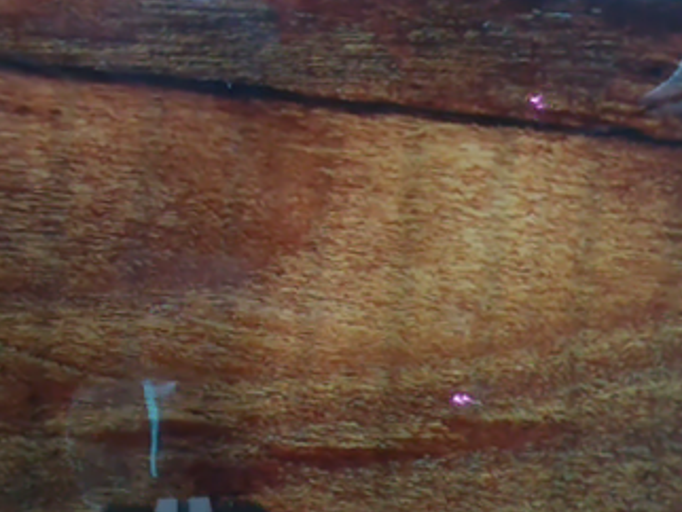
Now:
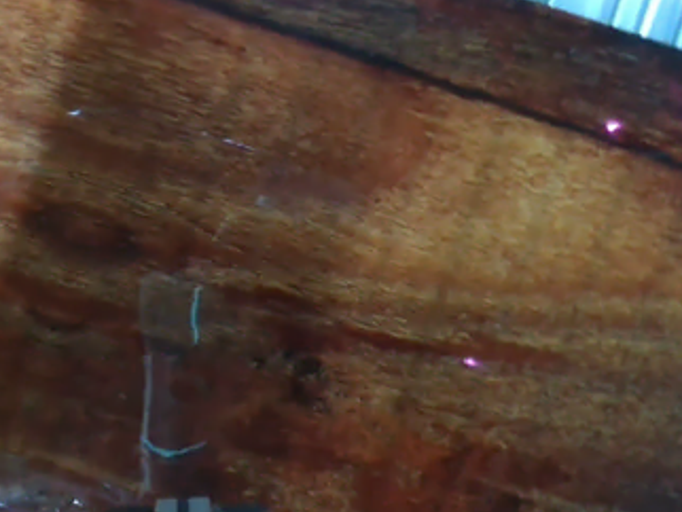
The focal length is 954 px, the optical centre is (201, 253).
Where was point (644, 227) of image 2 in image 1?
[635, 230]
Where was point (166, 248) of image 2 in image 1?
[11, 400]
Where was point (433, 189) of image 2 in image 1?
[349, 241]
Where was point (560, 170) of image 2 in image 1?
[507, 180]
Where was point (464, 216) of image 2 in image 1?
[399, 268]
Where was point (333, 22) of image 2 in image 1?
[167, 51]
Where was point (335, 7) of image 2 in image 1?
[165, 31]
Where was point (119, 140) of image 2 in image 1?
out of view
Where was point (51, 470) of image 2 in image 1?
out of view
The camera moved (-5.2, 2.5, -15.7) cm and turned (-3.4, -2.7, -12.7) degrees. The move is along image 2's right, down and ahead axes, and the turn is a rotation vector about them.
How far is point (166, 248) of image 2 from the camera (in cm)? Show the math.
Same point in image 1: (11, 400)
Lens distortion: small
Corrected for the turn = (11, 400) rotated by (3.4, 2.7, 12.7) degrees = (37, 302)
Disparity in x = 37 - 166 = -129 px
Pixels from centre = 37 - 201 = -164 px
Depth = (focal length * move right - pixels from centre * move ahead) / disparity = (954 * (-5.2) - (-164) * (-15.7)) / (-129) = (-4960.8 - 2574.8) / (-129) = -7535.6 / (-129) = 58.4 cm
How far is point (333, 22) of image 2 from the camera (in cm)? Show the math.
Same point in image 1: (167, 51)
Lens distortion: small
Corrected for the turn = (167, 51) rotated by (3.4, 2.7, 12.7) degrees = (264, -6)
Disparity in x = 264 - 333 = -69 px
Pixels from centre = 264 - 201 = 63 px
Depth = (focal length * move right - pixels from centre * move ahead) / disparity = (954 * (-5.2) - 63 * (-15.7)) / (-69) = (-4960.8 - (-989.1)) / (-69) = -3971.7 / (-69) = 57.6 cm
